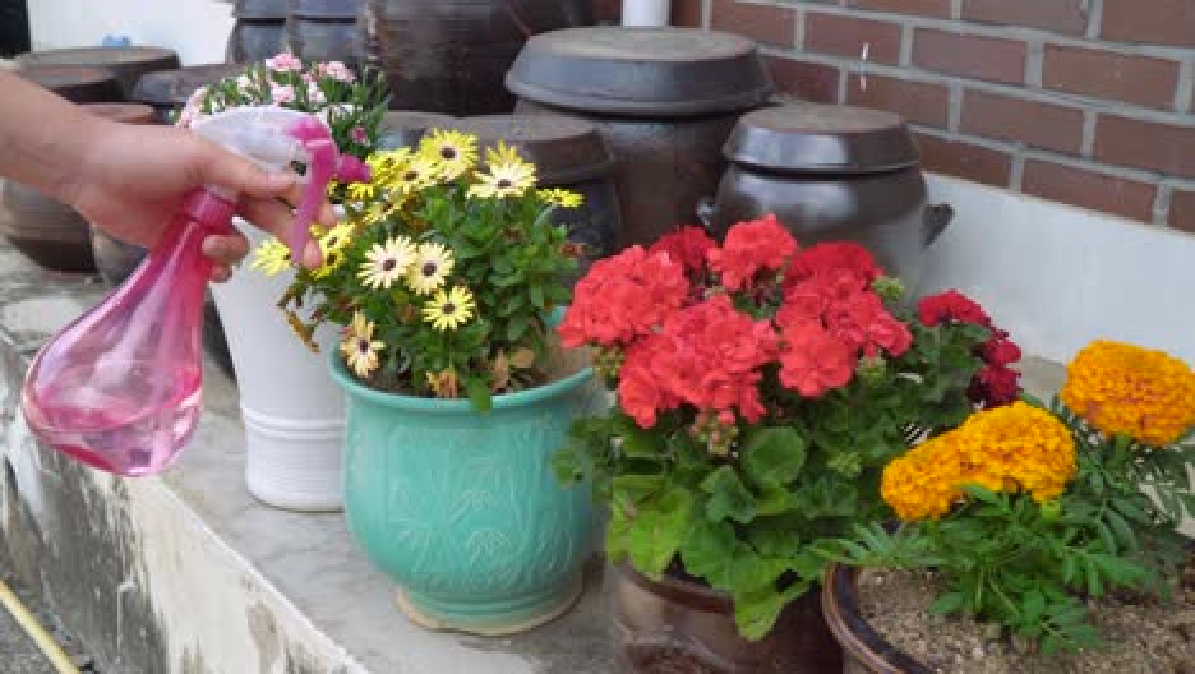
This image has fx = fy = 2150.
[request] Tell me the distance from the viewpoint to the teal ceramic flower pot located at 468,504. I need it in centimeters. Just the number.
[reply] 147.1
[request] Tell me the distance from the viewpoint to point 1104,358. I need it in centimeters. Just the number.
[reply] 130.0
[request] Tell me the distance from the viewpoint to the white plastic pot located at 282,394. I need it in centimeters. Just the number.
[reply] 170.0
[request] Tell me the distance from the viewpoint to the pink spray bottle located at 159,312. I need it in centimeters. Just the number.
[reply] 145.5
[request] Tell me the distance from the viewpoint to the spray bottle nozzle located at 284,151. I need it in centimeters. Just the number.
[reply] 140.6
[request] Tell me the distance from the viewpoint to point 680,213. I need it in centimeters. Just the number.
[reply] 193.2
